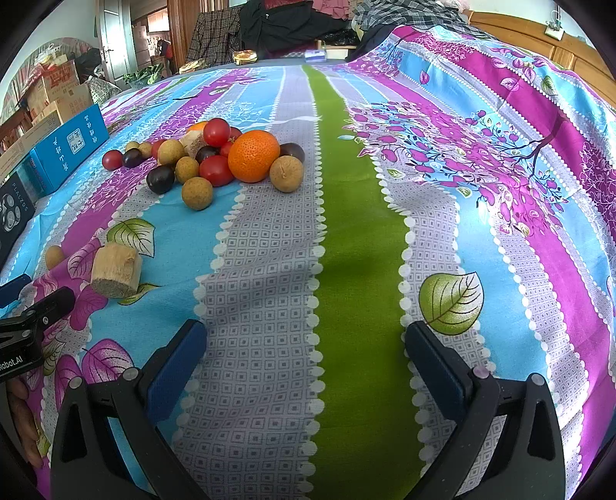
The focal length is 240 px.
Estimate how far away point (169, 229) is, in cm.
13.5
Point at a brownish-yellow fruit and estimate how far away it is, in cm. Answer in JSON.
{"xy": [285, 170], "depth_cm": 15.3}
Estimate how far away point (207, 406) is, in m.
0.074
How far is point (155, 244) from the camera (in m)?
0.126
